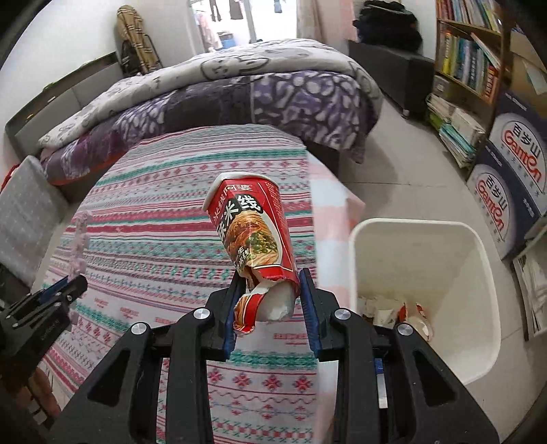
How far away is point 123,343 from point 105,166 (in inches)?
34.35

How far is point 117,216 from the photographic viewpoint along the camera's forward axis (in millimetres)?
325

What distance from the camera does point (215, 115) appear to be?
0.48 metres

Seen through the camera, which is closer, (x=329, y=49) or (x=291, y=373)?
(x=291, y=373)

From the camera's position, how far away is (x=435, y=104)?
0.70m

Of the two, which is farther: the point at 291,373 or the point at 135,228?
the point at 135,228

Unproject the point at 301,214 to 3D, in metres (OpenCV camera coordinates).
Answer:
(0.035, -0.011, 0.267)

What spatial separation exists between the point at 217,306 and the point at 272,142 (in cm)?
36.6

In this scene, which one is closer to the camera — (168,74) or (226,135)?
(226,135)

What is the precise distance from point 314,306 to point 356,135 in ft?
1.60

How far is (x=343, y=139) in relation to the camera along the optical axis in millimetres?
440

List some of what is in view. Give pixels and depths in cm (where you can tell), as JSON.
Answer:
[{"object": "strip", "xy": [80, 246]}, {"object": "white trash bin", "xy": [479, 273]}, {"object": "bookshelf", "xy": [472, 58]}, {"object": "crushed red noodle cup", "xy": [253, 232], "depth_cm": 10.2}]

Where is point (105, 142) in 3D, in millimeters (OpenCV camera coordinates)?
(-615, -297, 545)

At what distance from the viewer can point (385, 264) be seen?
29.0 centimetres

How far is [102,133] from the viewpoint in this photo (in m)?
0.55

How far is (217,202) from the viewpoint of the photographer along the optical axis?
4.88 inches

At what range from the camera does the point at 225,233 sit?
0.11 meters

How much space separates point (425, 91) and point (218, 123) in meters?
1.06
